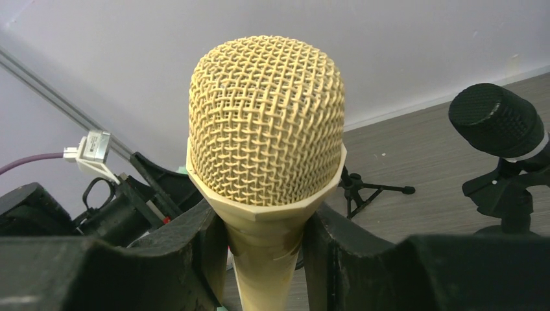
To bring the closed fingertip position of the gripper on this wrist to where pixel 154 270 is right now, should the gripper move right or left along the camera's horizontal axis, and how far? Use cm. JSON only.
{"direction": "left", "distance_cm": 1.8}

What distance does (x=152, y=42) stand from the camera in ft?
2.10

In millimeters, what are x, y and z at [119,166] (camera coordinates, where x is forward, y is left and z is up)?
(917, 502, -23)

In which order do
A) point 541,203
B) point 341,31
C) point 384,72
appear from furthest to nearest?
1. point 384,72
2. point 341,31
3. point 541,203

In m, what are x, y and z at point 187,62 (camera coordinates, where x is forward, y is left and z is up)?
(0.670, 0.201, 0.232)

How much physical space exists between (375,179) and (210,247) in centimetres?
54.8

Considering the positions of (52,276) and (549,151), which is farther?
(549,151)

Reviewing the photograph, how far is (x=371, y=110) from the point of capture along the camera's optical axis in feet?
2.32

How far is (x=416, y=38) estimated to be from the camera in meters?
0.56

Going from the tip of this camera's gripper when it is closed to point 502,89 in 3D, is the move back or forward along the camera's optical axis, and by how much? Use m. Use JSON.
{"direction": "forward", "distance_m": 0.040}

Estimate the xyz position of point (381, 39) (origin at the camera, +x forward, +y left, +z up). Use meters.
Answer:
(0.574, -0.227, 0.246)

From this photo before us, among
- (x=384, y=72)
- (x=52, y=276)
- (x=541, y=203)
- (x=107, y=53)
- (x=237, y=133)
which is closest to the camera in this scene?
(x=52, y=276)

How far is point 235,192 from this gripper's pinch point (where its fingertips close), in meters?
0.07

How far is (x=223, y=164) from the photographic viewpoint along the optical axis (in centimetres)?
7.6

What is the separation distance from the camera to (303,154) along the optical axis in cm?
7.4

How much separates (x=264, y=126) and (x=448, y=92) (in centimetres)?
71.1

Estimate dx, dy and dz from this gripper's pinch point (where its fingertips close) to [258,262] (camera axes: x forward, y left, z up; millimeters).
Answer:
(-38, 2, -23)

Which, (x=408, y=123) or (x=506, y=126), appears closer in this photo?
(x=506, y=126)

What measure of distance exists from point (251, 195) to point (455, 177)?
544 millimetres

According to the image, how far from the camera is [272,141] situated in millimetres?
71

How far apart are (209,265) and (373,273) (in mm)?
61

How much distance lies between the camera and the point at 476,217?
1.467ft

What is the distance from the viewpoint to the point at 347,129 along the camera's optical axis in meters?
0.73

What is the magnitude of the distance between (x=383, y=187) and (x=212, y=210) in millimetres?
516

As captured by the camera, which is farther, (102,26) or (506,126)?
(102,26)

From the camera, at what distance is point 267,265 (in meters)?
0.11
